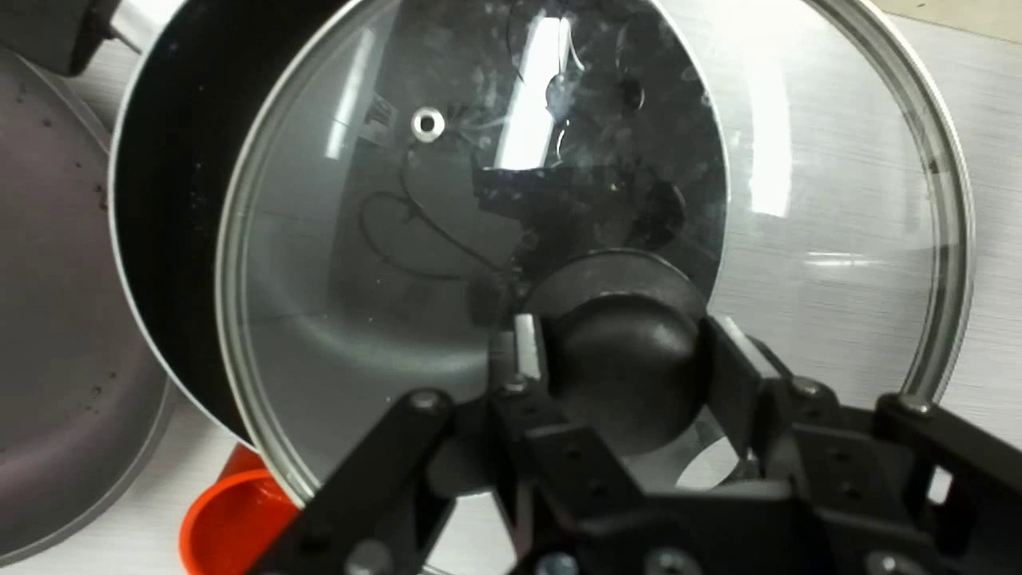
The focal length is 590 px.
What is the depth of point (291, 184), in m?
0.198
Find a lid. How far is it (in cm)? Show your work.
Pixel: (491, 138)
Edges: (218, 268), (957, 148)
Apparent size = sqrt((957 - 218)**2 + (268 - 148)**2) = 749 px
True size ~ 25.2 cm
Distance = focal length * true size / apparent size = 590 * 25.2 / 749 = 19.9 cm
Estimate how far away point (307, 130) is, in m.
0.193
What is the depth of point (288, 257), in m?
0.204
